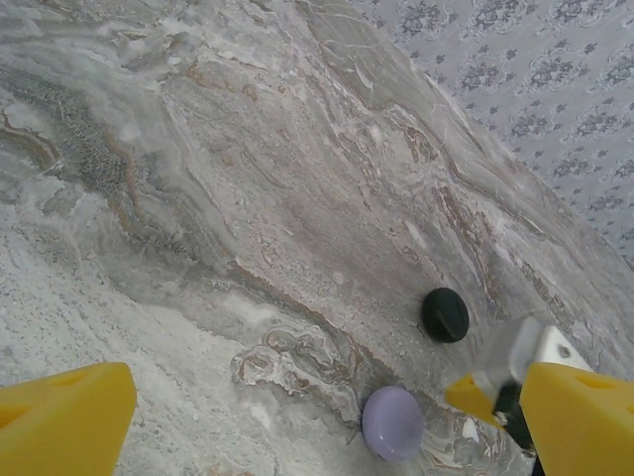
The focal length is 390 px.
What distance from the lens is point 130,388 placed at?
9.2 centimetres

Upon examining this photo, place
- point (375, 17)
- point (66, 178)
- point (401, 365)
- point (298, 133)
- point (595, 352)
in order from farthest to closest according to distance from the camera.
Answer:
point (595, 352) > point (375, 17) > point (298, 133) > point (401, 365) > point (66, 178)

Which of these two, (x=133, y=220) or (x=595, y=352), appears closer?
(x=133, y=220)

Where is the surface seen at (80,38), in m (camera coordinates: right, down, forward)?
(-0.150, -0.128, 0.246)

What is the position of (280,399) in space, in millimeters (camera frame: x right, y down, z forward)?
(-21, 101, 243)

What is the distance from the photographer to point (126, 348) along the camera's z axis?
203mm

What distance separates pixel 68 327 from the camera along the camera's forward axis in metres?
0.192

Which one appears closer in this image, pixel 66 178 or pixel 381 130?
pixel 66 178

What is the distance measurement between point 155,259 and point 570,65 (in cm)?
53.5

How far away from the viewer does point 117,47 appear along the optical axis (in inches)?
10.22

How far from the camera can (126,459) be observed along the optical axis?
7.36 inches

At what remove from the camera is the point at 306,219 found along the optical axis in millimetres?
305

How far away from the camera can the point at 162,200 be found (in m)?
0.242

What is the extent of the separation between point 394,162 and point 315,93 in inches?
4.18

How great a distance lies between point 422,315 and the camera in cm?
34.4

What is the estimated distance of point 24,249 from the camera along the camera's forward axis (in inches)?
7.55

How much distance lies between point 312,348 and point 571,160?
21.78 inches

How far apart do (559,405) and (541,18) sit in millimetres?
516

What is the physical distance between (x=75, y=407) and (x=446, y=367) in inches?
12.74

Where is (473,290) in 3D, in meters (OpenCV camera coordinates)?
(0.165, 0.054, 0.405)

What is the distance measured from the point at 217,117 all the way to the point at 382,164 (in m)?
0.172

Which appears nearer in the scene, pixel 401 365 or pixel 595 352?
pixel 401 365

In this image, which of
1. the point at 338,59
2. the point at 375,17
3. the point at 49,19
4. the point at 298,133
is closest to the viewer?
the point at 49,19
